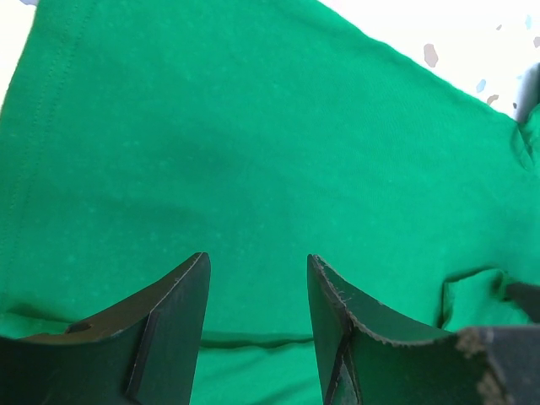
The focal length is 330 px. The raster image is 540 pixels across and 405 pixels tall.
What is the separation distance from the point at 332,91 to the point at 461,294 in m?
0.25

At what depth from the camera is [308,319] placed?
0.877 ft

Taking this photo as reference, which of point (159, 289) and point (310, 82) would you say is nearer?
point (159, 289)

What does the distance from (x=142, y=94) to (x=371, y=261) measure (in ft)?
0.71

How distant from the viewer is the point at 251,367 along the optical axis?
24.1 centimetres

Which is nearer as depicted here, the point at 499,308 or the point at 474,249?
the point at 474,249

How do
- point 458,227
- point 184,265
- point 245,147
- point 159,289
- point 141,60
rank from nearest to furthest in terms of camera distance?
point 159,289
point 184,265
point 141,60
point 245,147
point 458,227

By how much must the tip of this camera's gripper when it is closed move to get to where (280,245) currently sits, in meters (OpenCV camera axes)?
(0.012, 0.005, 0.094)

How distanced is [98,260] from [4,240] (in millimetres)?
46

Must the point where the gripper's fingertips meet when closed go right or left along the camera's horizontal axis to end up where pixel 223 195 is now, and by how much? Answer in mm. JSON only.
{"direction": "left", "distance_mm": 26}

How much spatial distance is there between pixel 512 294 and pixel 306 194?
269 millimetres

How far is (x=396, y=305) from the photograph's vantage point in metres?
0.31

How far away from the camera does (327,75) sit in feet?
0.75

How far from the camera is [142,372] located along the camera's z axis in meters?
0.07

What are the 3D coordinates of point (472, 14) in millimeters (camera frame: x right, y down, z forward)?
(167, -161, 275)

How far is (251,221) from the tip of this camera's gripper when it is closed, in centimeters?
8.1

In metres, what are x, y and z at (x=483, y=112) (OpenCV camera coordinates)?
(0.194, -0.086, 0.304)

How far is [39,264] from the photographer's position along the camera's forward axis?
179 mm

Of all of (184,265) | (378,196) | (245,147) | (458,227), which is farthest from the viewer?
(458,227)

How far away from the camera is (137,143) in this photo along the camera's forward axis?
0.19 metres

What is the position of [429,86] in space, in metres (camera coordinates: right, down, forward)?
(0.127, -0.098, 0.270)

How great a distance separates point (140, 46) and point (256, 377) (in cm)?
23.4

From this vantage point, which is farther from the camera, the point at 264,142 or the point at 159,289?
the point at 264,142

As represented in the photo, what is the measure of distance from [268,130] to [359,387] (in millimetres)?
178

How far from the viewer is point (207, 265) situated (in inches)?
5.54

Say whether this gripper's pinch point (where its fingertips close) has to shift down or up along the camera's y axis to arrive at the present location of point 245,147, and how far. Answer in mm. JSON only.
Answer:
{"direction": "up", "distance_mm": 62}

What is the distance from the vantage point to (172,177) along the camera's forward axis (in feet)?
0.66
